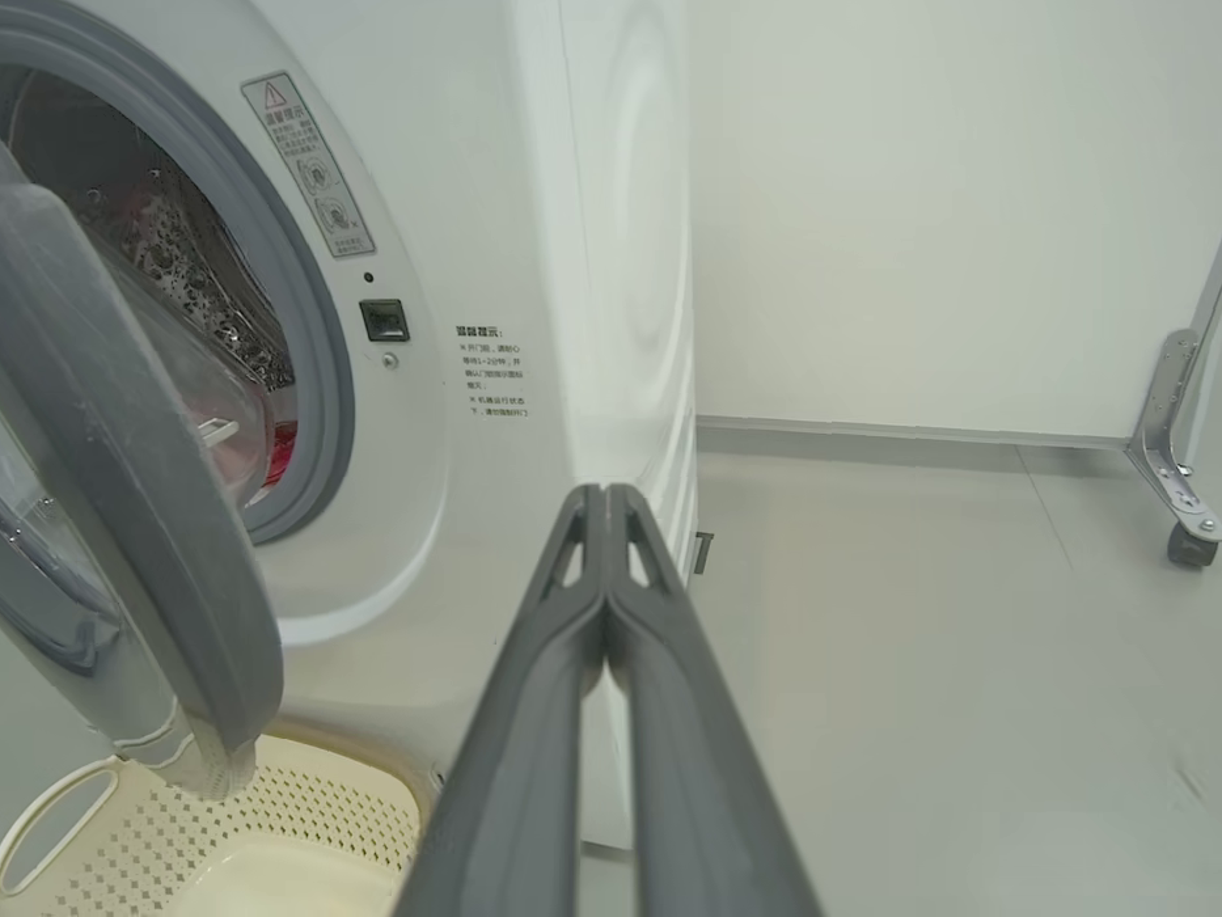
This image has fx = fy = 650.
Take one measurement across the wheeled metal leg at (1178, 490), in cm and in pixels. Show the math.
True span ≈ 24.2 cm
Endpoints: (1159, 361), (1189, 564)
Span in pixels = √((1189 − 1159)² + (564 − 361)²) = 205 px
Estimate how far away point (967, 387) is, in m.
0.82
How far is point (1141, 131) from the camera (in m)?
0.62
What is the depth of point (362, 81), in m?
0.23
